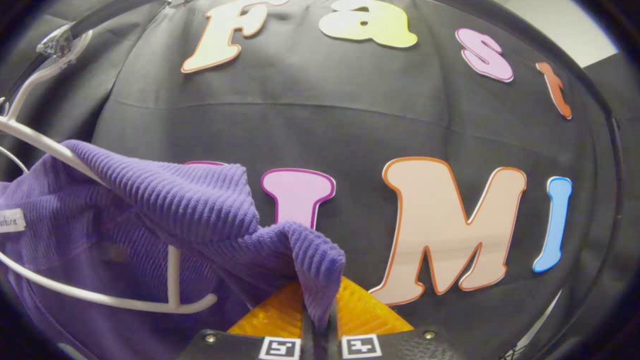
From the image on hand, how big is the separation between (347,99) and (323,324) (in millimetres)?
390

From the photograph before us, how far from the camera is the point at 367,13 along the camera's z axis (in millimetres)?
432

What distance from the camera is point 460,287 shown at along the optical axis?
347 millimetres

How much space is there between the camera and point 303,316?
8.5 centimetres

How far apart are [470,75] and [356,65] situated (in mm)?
292

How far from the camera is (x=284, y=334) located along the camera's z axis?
71 mm

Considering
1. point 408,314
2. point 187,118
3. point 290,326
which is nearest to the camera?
point 290,326

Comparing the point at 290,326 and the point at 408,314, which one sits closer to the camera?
the point at 290,326

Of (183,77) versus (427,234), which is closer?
(427,234)

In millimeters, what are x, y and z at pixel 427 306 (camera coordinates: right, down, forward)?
(211, 278, 343)

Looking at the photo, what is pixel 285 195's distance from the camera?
0.371 metres

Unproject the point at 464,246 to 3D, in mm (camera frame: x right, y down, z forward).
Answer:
(268, 138, 346)

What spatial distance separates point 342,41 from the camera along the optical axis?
0.415 meters

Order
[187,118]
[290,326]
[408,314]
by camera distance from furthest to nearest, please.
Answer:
[187,118] > [408,314] > [290,326]

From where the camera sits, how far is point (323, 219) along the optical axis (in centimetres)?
36.5

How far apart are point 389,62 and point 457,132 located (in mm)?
214

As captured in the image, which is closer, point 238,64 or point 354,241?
point 354,241

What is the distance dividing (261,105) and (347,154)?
191mm

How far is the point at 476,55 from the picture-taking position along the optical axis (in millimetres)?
419

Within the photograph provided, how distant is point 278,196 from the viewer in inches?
14.62

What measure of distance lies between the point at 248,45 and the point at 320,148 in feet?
1.114

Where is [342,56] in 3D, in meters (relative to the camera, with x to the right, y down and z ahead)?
(0.048, -0.290, 0.407)

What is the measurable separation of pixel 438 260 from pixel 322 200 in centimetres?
24.3
